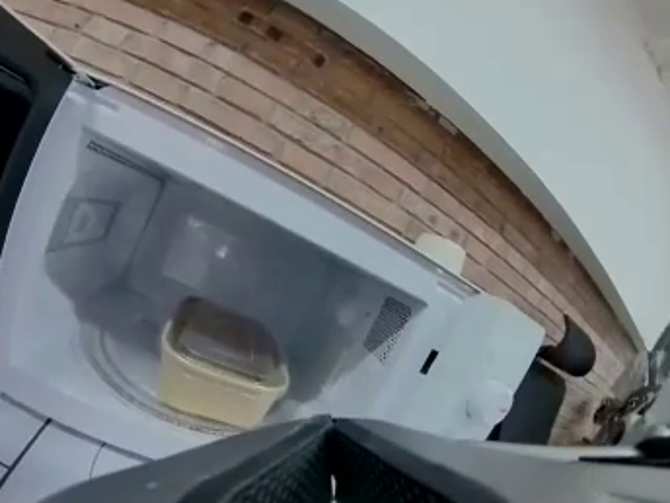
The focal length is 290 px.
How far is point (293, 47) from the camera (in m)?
0.565
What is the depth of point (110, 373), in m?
0.204
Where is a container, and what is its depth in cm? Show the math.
Position in the image: (223, 367)
Edge pixels: (160, 341), (284, 395)
Size in the image = √((284 - 160)² + (395 - 341)²) = 135 px
True size ≈ 10.9 cm
Depth = focal length · true size / size in the image = 290 · 10.9 / 135 = 23.4 cm
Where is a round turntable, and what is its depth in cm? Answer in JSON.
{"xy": [115, 371], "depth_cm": 21.1}
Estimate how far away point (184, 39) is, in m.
0.499
